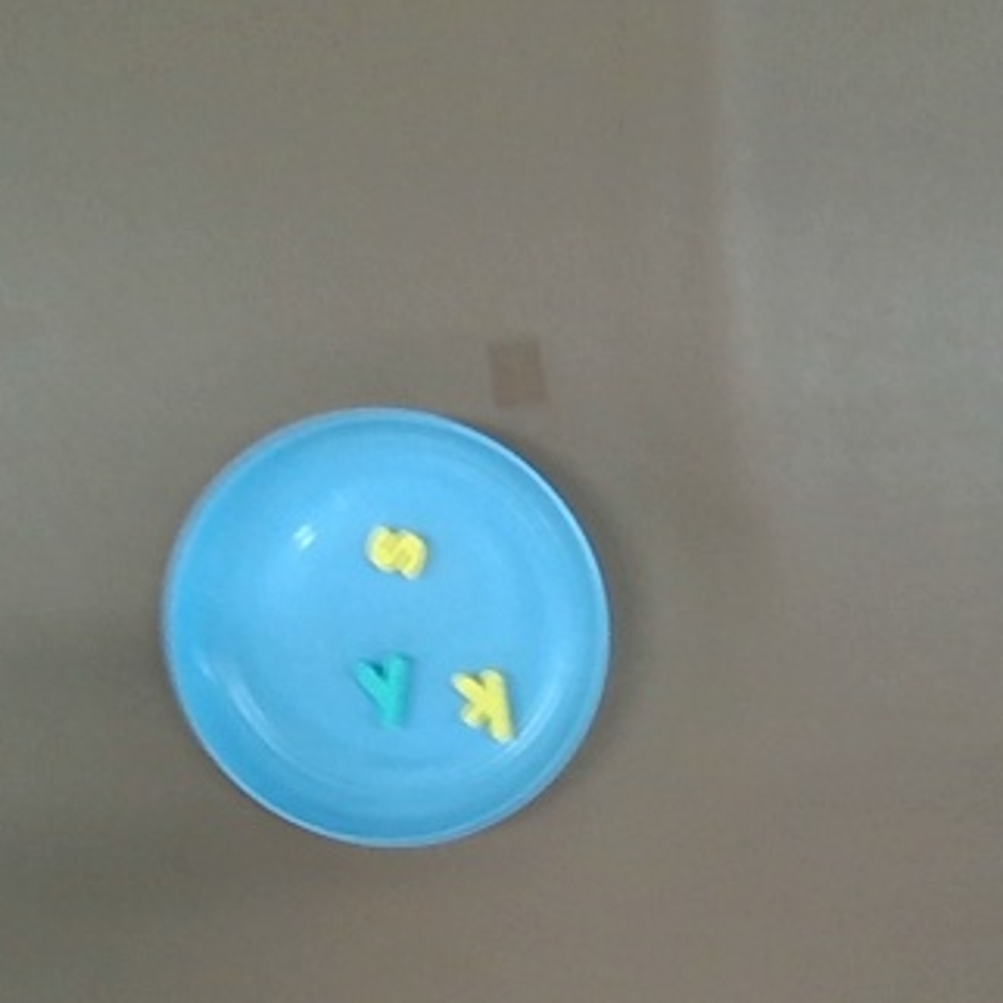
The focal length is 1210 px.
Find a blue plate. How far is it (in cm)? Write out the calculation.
Location: (384, 574)
Endpoints: (228, 469), (543, 784)
Size in pixels = √((543 - 228)² + (784 - 469)²) = 445 px
Actual size ≈ 20.0 cm
Distance from the camera = focal length · actual size / size in pixels = 1210 · 20.0 / 445 = 54.4 cm
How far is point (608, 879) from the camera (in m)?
0.59
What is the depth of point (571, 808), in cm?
58.3
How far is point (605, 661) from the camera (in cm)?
54.9
